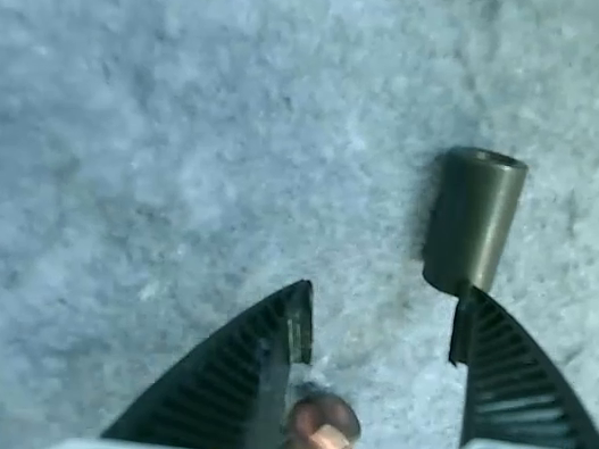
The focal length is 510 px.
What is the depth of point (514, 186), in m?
0.116
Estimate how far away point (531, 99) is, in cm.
11.7
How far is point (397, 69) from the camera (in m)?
0.112
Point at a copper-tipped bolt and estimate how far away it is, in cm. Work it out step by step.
Position in the image: (325, 431)
Edges: (289, 430), (352, 444)
Size in pixels = sqrt((352 - 289)^2 + (444 - 430)^2) = 65 px
Real size: about 1.7 cm
Distance = focal length * real size / size in pixels = 510 * 1.7 / 65 = 13.3 cm
